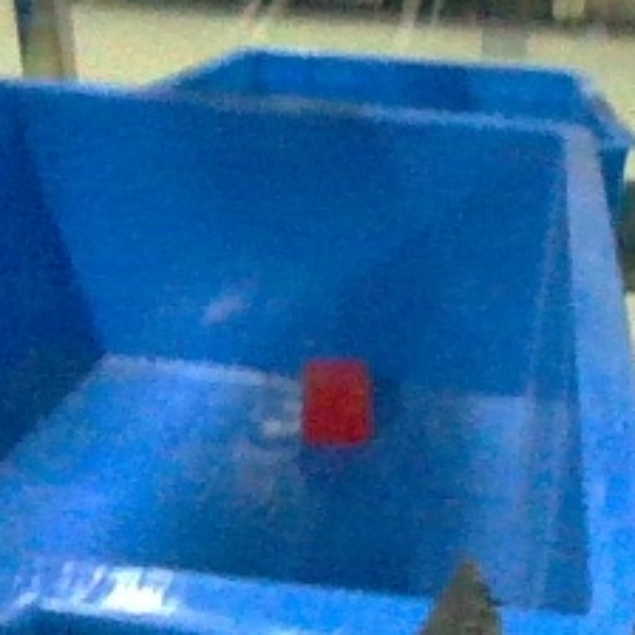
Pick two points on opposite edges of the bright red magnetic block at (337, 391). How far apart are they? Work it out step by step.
Physical span ≈ 4.9 cm
Edge pixels: (337, 358), (337, 446)
Apparent span = 446 - 358 = 88 px
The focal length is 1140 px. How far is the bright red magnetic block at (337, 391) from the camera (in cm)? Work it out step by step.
Distance from the camera = focal length × physical span / apparent span = 1140 × 4.9 / 88 = 63.5 cm
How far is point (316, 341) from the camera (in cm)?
68.9
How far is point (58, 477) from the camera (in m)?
0.580
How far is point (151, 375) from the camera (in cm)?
68.8
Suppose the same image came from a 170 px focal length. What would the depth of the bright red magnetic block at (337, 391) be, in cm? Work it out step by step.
Distance from the camera = focal length × physical span / apparent span = 170 × 4.9 / 88 = 9.5 cm
